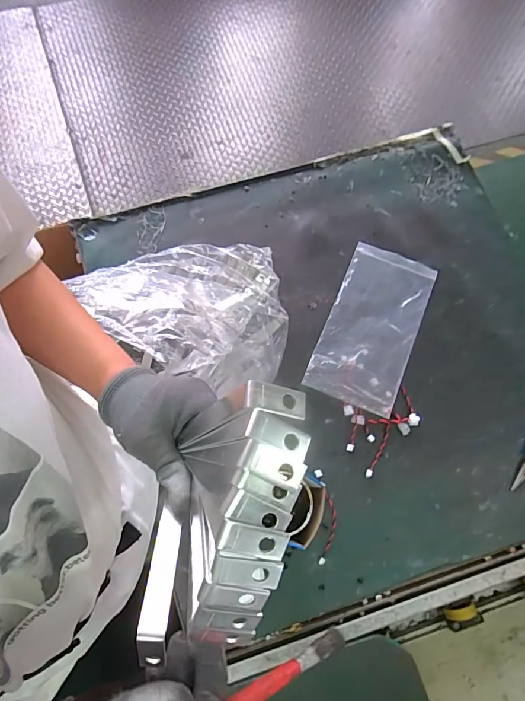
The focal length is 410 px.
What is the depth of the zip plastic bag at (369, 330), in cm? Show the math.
Edge pixels: (398, 254), (344, 404)
Real size ≈ 27.8 cm
Apparent size = √((398 - 344)² + (404 - 254)²) = 159 px
Depth = focal length · real size / apparent size = 410 · 27.8 / 159 = 71.7 cm
